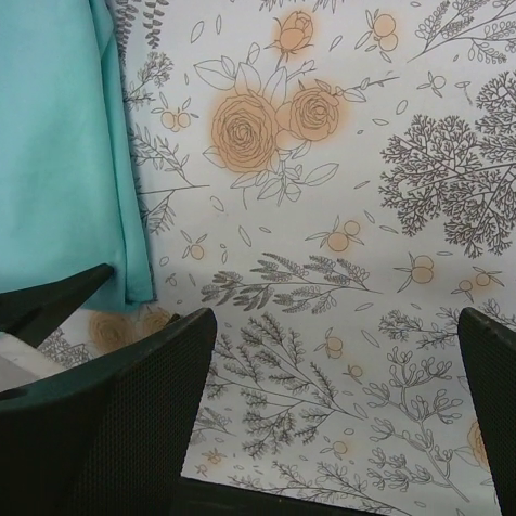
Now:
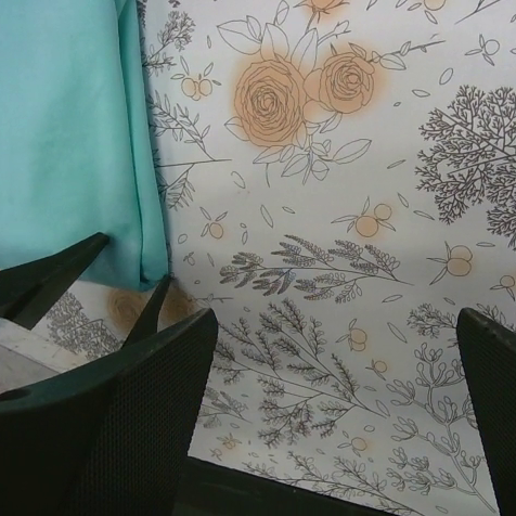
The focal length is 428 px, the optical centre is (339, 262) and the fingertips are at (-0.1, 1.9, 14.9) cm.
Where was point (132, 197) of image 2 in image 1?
[116, 224]
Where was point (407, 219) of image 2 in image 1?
[373, 234]
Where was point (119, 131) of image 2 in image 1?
[103, 162]
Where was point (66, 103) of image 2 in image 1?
[50, 137]
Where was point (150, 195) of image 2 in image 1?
[133, 221]
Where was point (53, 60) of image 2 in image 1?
[37, 97]
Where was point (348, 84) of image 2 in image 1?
[316, 115]
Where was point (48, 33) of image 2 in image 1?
[32, 73]
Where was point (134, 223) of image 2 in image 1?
[119, 248]
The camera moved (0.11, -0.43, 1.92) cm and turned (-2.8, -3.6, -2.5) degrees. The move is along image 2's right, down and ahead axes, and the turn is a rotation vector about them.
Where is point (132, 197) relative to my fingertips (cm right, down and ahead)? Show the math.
Same point in image 1: (116, 224)
Lens distortion: small
With the camera's turn undone = (116, 224) rotated by (2.8, 3.6, 2.5) degrees = (150, 195)
Parallax in x = 150 - 132 = 18 px
Pixels from centre = 150 - 339 = -189 px
Depth = (focal length · move right - pixels from centre · move ahead) / parallax = (428 · 0.11 - (-189) · 1.92) / 18 = (47.08 - (-362.88)) / 18 = 409.96 / 18 = 22.8 cm
Right of the camera = (x - centre x) · depth / focal length = (132 - 339) · 22.8 / 428 = -11.0 cm
Down from the camera = (y - centre y) · depth / focal length = (197 - 262) · 22.8 / 428 = -3.5 cm
Offset = (right, down, depth) - fingertips = (-11.0, -3.5, 22.8) - (-0.1, 1.9, 14.9) = (-10.9, -5.4, 7.9) cm
Is that point where the fingertips would close? no
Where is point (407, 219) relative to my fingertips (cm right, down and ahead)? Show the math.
Same point in image 1: (373, 234)
Lens distortion: small
With the camera's turn undone = (373, 234) rotated by (2.8, 3.6, 2.5) degrees = (402, 215)
Parallax in x = 402 - 407 = -5 px, too small to triangulate
Depth ≈ 20.1 cm
Right of the camera = (x - centre x) · depth / focal length = (407 - 339) · 20.1 / 428 = 3.2 cm
Down from the camera = (y - centre y) · depth / focal length = (219 - 262) · 20.1 / 428 = -2.0 cm
Offset = (right, down, depth) - fingertips = (3.2, -2.0, 20.1) - (-0.1, 1.9, 14.9) = (3.3, -3.9, 5.2) cm
Is that point where the fingertips would close? no
